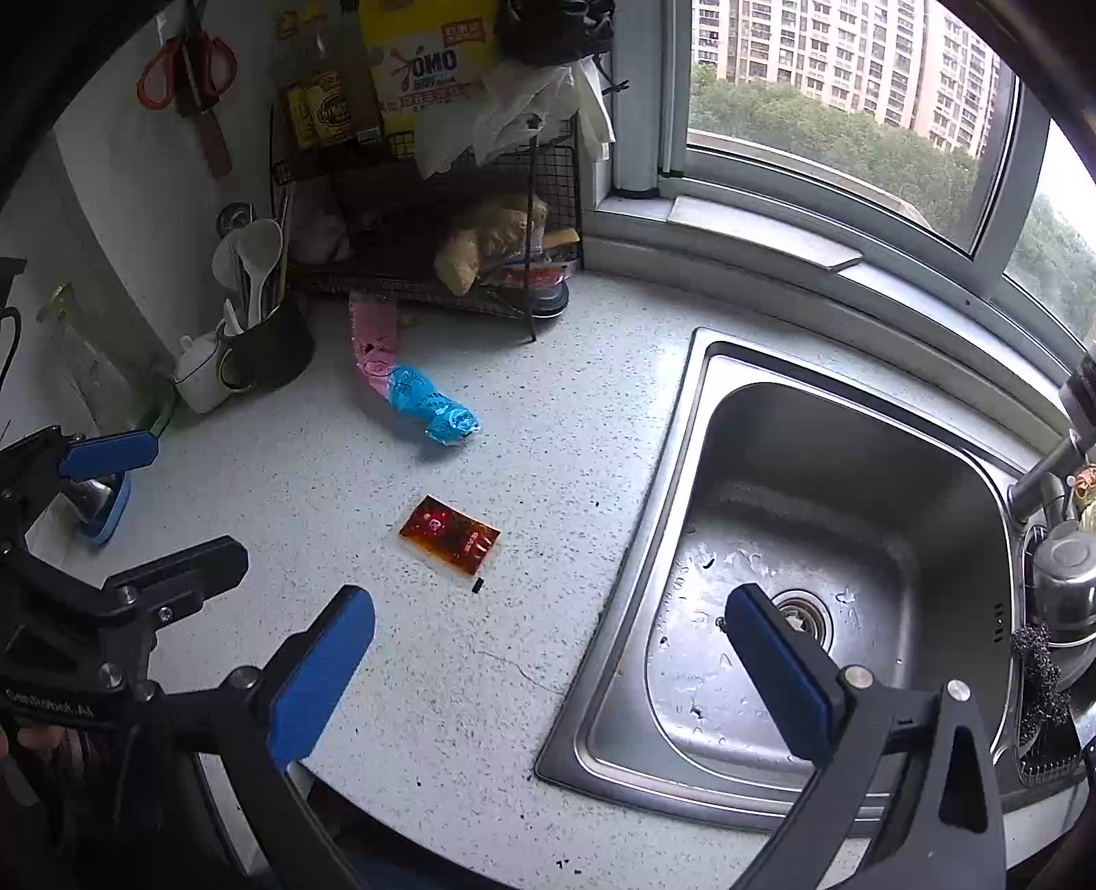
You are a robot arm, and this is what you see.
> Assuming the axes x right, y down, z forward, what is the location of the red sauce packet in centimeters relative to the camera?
(-6.9, 4.9, 28.0)
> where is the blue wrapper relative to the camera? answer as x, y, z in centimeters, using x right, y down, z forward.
(-11.3, -5.8, 32.5)
